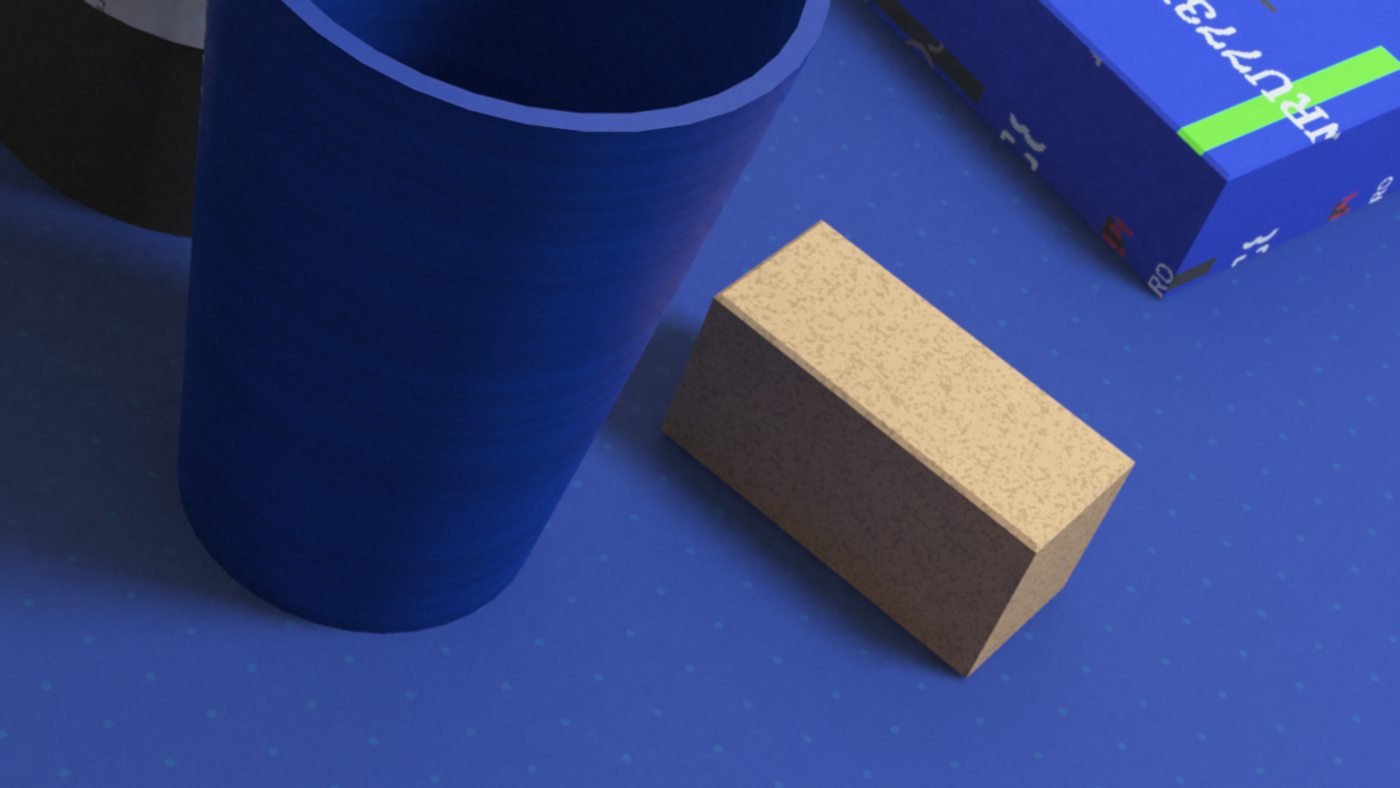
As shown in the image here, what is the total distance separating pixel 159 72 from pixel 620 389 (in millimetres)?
93

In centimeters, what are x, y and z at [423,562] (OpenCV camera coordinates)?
(-3.9, 2.4, 42.2)

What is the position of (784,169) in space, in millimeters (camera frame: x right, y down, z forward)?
(15, -40, 529)

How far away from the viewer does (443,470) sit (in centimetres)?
40.3

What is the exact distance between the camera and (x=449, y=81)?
0.434 metres

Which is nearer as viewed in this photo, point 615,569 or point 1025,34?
point 615,569

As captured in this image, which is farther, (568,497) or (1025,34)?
(1025,34)

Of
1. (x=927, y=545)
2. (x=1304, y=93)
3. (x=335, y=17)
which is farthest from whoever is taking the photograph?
(x=1304, y=93)

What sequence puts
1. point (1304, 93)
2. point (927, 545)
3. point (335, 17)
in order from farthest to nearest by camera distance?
point (1304, 93) > point (927, 545) > point (335, 17)

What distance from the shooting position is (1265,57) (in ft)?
1.761

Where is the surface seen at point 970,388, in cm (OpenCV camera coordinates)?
(4.1, -0.1, 45.6)

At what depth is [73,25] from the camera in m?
0.454

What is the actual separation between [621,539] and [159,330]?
7.9 cm

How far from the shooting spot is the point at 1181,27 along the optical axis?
0.536 metres

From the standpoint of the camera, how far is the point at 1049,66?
0.535m

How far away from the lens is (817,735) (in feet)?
1.461

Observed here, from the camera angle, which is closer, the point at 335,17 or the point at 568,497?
the point at 335,17

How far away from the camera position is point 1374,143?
545mm

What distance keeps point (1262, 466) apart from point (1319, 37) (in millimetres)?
86

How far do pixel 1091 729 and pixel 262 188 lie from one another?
164 millimetres

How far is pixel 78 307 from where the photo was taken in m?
0.462

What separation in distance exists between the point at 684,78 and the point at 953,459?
0.074 metres

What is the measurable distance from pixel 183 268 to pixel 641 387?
75 millimetres
